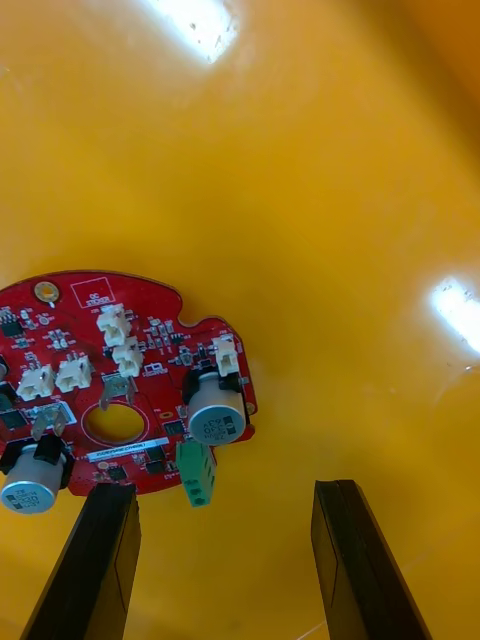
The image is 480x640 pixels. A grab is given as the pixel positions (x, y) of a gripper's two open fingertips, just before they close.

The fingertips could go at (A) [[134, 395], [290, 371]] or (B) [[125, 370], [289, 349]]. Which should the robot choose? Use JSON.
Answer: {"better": "A", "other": "slips"}

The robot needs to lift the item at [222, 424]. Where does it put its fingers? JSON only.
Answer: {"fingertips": [[167, 371], [265, 394]]}

